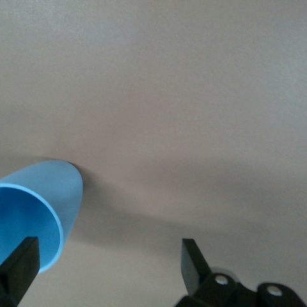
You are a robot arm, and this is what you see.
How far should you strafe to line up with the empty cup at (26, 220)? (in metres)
Left 0.089m.
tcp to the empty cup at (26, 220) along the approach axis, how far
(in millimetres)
About 77mm.
